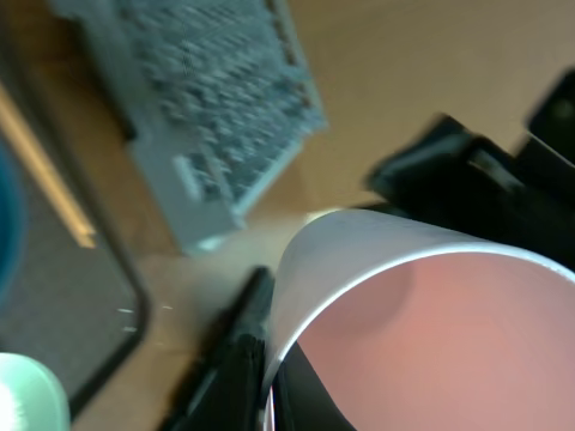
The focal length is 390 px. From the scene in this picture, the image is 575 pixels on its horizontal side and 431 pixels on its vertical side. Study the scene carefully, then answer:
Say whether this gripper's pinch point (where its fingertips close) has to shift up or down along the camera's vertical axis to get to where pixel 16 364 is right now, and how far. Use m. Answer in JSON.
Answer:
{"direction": "down", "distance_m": 0.075}

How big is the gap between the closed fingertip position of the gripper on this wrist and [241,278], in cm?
55.6

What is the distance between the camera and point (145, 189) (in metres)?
0.481

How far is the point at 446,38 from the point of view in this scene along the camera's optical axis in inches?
29.39

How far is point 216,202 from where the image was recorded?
0.475m

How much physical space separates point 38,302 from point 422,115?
0.759 m

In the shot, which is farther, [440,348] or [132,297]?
[132,297]

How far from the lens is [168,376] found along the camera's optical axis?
45.4 cm

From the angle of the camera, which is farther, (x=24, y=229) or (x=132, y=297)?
(x=132, y=297)

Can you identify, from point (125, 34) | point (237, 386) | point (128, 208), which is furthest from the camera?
point (128, 208)

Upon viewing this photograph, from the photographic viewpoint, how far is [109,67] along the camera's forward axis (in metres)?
0.423

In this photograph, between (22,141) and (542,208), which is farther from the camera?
(22,141)

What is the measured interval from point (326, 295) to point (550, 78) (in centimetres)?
84.4

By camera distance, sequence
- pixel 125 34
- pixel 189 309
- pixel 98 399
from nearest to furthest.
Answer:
pixel 98 399
pixel 125 34
pixel 189 309

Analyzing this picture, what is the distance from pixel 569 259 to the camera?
0.644ft

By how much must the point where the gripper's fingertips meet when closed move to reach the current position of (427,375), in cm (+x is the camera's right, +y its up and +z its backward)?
(5.7, -2.4, -4.8)

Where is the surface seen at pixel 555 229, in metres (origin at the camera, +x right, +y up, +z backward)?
(0.141, -0.007, -0.213)

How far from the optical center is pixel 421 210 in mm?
254

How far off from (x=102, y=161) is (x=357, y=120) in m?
0.590

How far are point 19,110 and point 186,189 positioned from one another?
19.2 centimetres

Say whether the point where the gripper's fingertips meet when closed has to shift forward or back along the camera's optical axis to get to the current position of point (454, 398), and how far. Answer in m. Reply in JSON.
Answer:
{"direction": "forward", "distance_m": 0.039}

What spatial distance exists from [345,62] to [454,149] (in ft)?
2.094

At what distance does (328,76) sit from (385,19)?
0.493 ft

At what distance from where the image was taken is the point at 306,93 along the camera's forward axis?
883 mm

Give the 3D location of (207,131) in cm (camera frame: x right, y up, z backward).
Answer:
(-12.1, 12.7, -58.1)

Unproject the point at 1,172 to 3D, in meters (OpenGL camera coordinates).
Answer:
(-0.217, 0.032, -0.279)

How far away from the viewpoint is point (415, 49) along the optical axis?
0.771 metres
